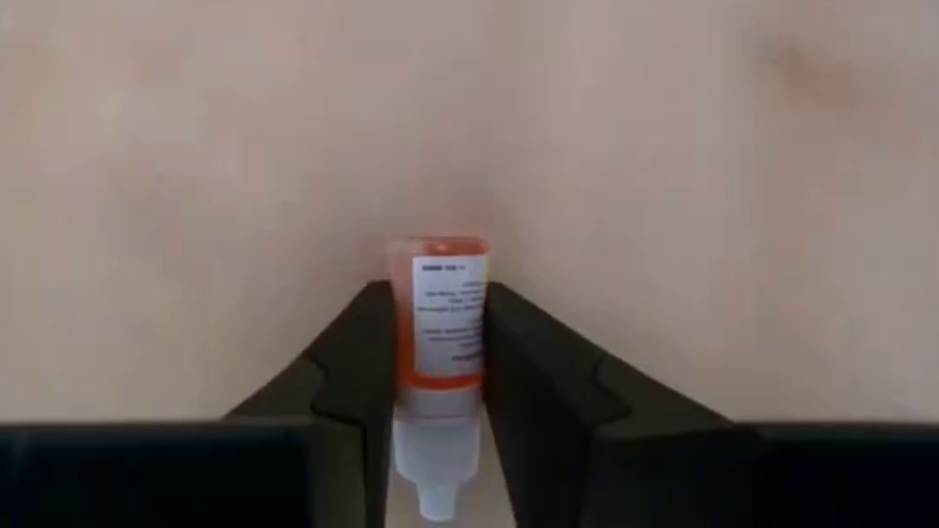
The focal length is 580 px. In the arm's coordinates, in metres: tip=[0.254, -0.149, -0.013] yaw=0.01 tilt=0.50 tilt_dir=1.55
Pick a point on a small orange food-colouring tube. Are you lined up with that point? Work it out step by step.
Small orange food-colouring tube: pixel (438, 288)
Going straight down, the gripper lands at: (438, 313)
Gap right in the image ≈ -0.002 m
Gap up in the image ≈ 0.005 m
Image right, in the arm's axes = (cos(yaw), sin(yaw)) = (cos(0.01), sin(0.01)) = (1.000, 0.010)
Image up, in the arm's axes = (-sin(yaw), cos(yaw)) = (-0.010, 1.000)
Move = gap right × image right + gap up × image up = -0.002 × (1.000, 0.010) + 0.005 × (-0.010, 1.000) = (-0.002, 0.005) m
New position = tip + move = (0.254, -0.149) + (-0.002, 0.005) = (0.252, -0.144) m
Length of the move = √((-0.002)² + 0.005²) = 0.005 m
Lined up (within 0.02 m)? 0.005 < 0.02, so yes
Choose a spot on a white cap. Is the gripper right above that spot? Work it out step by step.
White cap: pixel (434, 466)
Going straight down, the gripper lands at: (438, 313)
Gap right in the image ≈ -0.002 m
Gap up in the image ≈ -0.025 m
Image right, in the arm's axes = (cos(yaw), sin(yaw)) = (cos(0.01), sin(0.01)) = (1.000, 0.010)
Image up, in the arm's axes = (-sin(yaw), cos(yaw)) = (-0.010, 1.000)
Move = gap right × image right + gap up × image up = -0.002 × (1.000, 0.010) + (-0.025) × (-0.010, 1.000) = (-0.002, -0.025) m
New position = tip + move = (0.254, -0.149) + (-0.002, -0.025) = (0.252, -0.174) m
Length of the move = √((-0.002)² + (-0.025)²) = 0.025 m
Lined up (within 0.02 m)? 0.025 ≥ 0.02, so no
